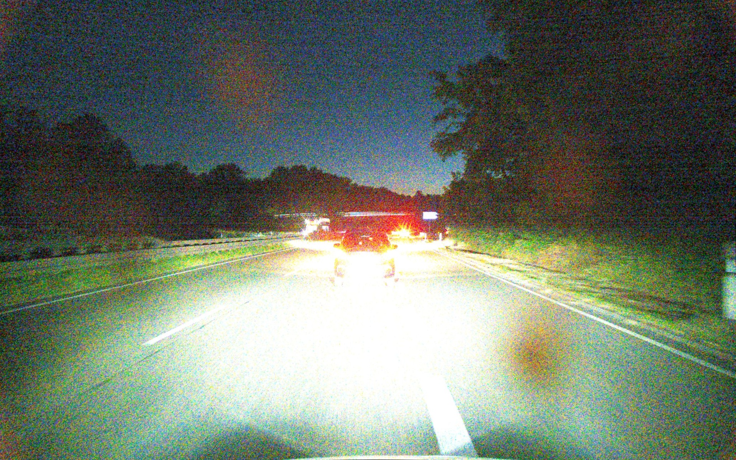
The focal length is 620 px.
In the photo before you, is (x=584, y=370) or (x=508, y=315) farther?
(x=508, y=315)

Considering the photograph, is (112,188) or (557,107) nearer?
(557,107)

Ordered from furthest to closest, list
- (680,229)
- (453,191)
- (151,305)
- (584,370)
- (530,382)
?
(453,191)
(680,229)
(151,305)
(584,370)
(530,382)

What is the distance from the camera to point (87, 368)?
22.1ft

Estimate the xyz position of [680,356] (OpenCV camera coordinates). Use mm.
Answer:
(3800, 1543, 7679)

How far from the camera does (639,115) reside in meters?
14.4

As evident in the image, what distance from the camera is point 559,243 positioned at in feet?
90.4

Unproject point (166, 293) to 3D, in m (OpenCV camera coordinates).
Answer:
(-4.86, 1.51, 14.53)

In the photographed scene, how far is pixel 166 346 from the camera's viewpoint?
8.02 m

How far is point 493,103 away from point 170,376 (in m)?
29.8

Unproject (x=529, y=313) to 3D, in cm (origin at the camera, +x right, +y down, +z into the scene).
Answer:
(294, 157, 1166)

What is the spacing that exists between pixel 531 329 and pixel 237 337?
4.52 m

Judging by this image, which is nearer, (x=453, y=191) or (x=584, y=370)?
(x=584, y=370)

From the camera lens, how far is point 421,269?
2499 centimetres

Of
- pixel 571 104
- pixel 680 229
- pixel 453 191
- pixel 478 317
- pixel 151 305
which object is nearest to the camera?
pixel 478 317

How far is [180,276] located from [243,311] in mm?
8336

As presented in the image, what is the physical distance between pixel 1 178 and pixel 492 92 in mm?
44948

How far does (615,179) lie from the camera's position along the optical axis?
21802 millimetres

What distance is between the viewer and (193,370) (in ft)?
22.2

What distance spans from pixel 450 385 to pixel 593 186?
17515 millimetres

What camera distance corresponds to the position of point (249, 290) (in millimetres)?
15416

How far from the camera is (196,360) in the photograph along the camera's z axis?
7226 millimetres

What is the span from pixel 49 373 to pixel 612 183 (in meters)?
18.8
